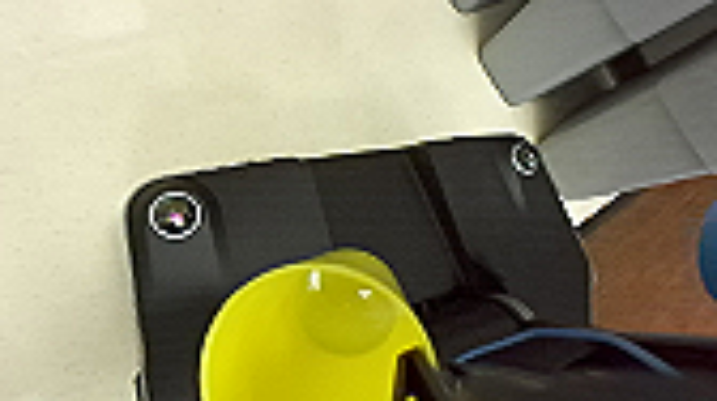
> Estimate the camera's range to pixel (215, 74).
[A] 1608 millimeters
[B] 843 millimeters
B
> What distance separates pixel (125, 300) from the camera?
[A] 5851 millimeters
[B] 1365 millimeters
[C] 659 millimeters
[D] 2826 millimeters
C
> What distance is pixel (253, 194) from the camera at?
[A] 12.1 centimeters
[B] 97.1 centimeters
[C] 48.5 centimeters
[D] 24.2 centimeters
C
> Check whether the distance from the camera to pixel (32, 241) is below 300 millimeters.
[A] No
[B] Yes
A
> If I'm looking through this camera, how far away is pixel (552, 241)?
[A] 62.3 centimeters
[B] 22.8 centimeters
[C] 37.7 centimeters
A
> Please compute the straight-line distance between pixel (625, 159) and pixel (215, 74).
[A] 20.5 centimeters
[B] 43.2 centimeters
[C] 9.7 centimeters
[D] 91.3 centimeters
D
